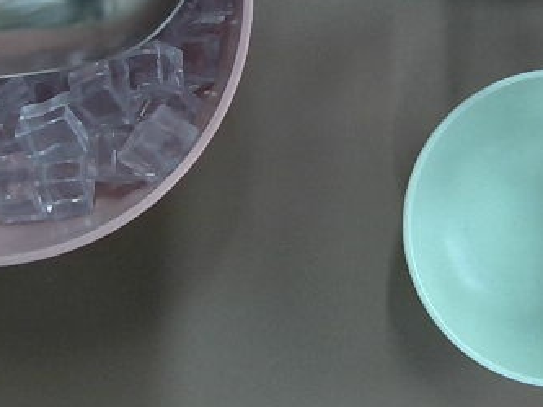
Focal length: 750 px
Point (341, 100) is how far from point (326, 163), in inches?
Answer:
Roughly 1.3 inches.
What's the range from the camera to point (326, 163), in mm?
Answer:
Somewhere near 373 millimeters.
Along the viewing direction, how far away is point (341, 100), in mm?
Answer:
The depth is 374 millimeters.
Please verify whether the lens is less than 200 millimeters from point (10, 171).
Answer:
No
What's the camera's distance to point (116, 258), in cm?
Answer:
The depth is 37.1 centimeters.
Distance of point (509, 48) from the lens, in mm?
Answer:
It's roughly 375 millimeters from the lens.
